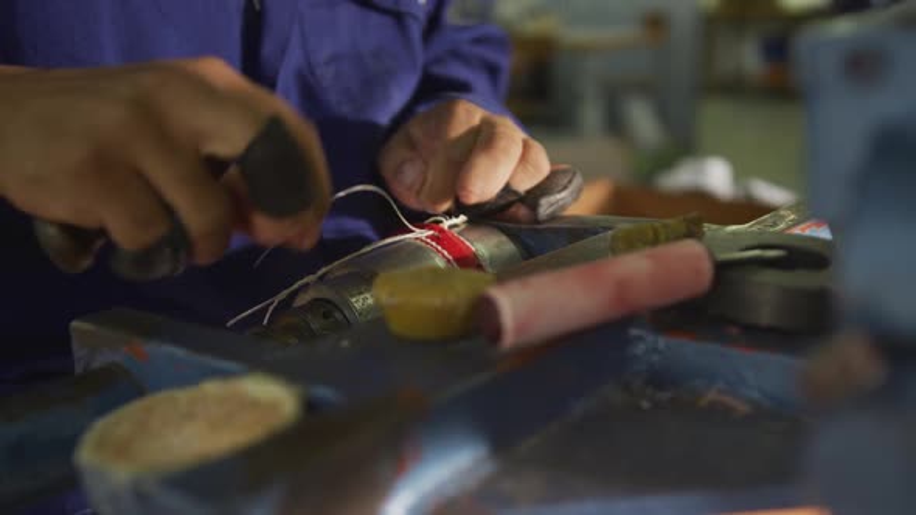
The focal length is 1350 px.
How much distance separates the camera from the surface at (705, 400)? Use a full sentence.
The surface at (705, 400) lies at roughly 51.0 centimeters from the camera.
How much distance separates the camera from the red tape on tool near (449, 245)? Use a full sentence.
The red tape on tool near (449, 245) lies at roughly 66.6 centimeters from the camera.
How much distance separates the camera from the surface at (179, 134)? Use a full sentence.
The surface at (179, 134) lies at roughly 50.2 centimeters from the camera.
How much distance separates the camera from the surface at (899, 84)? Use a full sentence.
The surface at (899, 84) lies at roughly 40.1 centimeters from the camera.
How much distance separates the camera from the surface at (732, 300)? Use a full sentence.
The surface at (732, 300) lies at roughly 53.1 centimeters from the camera.
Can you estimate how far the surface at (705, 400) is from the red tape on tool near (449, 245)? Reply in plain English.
Straight-line distance, the red tape on tool near (449, 245) to the surface at (705, 400): 19.3 centimeters.
